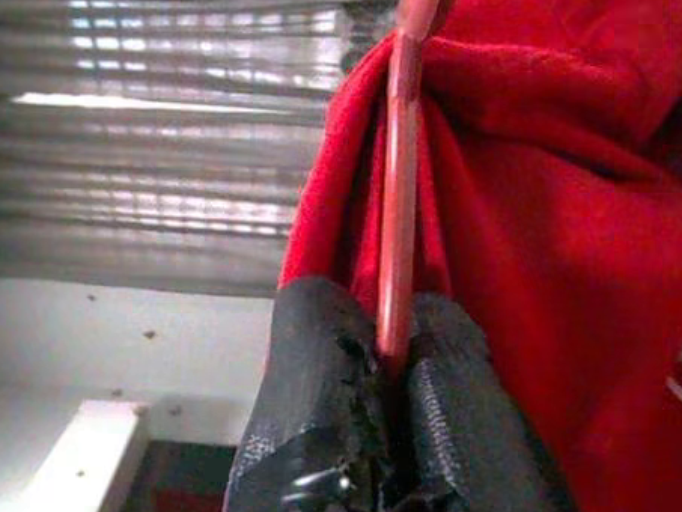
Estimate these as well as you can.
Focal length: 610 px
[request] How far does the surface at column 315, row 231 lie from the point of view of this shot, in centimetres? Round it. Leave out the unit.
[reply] 11
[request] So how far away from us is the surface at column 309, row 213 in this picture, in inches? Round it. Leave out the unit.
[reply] 4
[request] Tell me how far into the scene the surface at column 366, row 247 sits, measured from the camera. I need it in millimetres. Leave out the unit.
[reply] 105
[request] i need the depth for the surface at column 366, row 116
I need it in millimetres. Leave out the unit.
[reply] 112
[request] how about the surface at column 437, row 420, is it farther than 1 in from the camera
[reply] yes
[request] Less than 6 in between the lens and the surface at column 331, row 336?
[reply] yes
